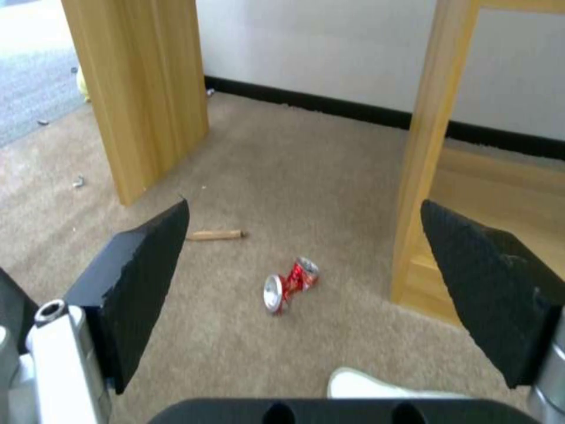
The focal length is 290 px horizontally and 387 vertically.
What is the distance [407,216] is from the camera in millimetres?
509

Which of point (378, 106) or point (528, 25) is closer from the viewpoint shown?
point (528, 25)

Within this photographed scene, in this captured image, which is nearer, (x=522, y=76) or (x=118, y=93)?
(x=118, y=93)

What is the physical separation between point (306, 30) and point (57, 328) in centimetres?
110.2

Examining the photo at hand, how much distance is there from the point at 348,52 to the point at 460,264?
1029 mm

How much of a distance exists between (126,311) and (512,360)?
10.9cm

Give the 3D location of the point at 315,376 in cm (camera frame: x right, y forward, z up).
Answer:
(5.4, 47.0, -20.4)

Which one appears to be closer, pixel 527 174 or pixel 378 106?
pixel 527 174

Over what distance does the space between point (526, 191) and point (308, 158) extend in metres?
0.551

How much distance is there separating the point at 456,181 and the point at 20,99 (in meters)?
1.660

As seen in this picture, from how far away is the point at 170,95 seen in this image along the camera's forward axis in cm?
82.8

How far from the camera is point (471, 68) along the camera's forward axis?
89.8 centimetres

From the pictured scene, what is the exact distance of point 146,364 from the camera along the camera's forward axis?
0.483 m

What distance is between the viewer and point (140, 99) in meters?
0.728

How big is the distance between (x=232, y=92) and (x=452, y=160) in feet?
2.918

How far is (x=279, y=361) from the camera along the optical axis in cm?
48.8

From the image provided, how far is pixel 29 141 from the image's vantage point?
3.207ft

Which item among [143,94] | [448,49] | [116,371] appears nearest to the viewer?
[116,371]

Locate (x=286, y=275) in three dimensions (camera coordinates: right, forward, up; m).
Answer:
(0.006, 0.606, -0.101)

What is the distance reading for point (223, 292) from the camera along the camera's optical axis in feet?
1.894

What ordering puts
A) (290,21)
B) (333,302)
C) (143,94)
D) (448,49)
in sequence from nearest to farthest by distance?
(448,49) < (333,302) < (143,94) < (290,21)

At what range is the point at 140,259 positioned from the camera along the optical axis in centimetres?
8.8

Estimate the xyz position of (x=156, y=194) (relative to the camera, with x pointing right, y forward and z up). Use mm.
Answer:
(-352, 790, 37)
